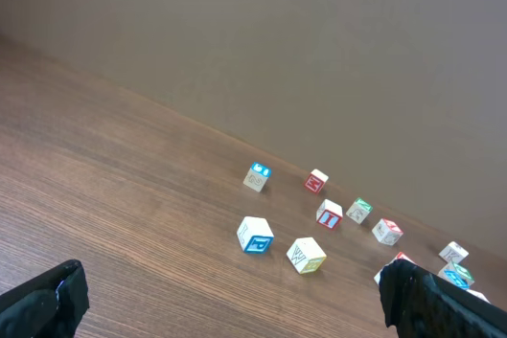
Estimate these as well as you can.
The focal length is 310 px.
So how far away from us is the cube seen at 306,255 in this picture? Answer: About 14.4 in.
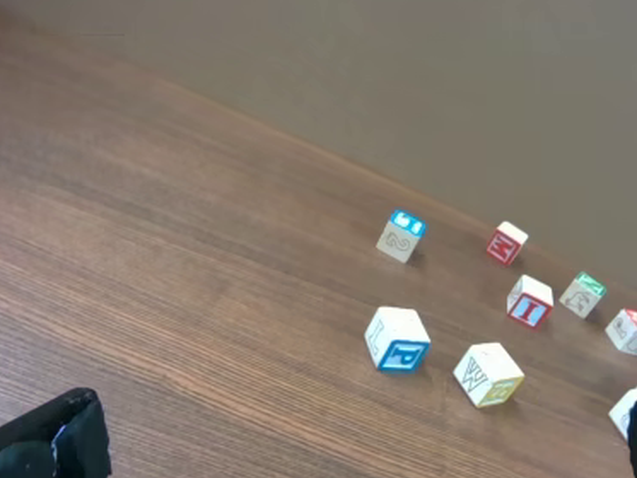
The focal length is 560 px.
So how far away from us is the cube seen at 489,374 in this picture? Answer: About 14.4 in.
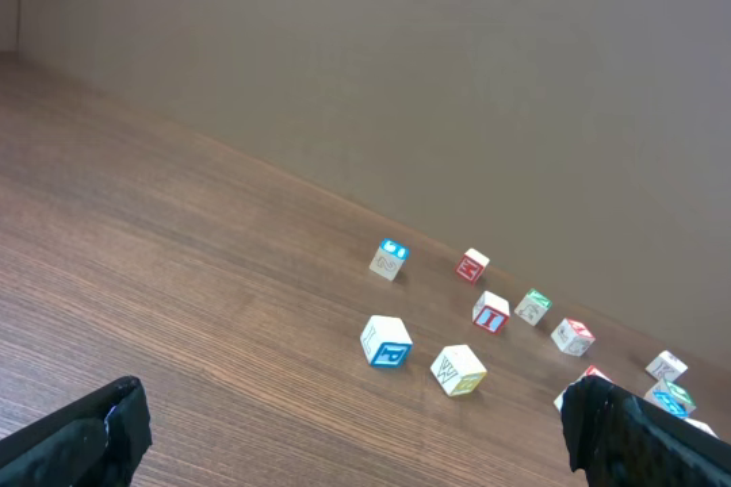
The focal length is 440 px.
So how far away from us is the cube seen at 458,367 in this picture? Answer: About 14.4 in.
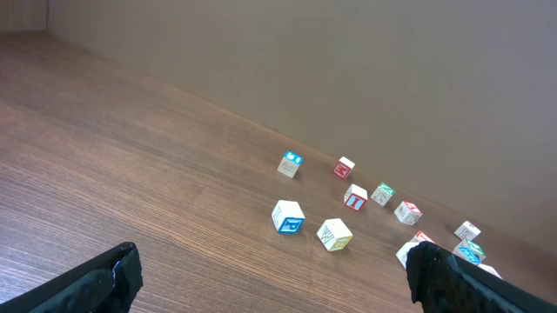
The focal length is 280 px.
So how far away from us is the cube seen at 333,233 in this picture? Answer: About 14.4 in.
